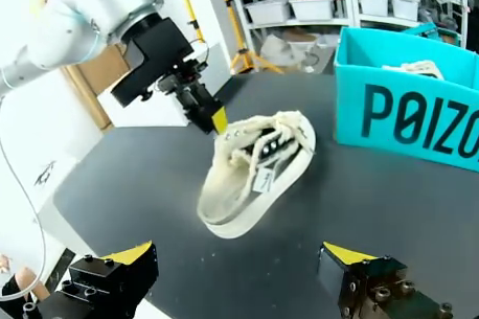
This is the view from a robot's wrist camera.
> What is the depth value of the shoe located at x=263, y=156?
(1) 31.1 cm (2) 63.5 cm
(1) 31.1 cm
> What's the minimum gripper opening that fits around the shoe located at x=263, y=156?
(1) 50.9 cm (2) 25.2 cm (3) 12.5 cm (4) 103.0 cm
(3) 12.5 cm
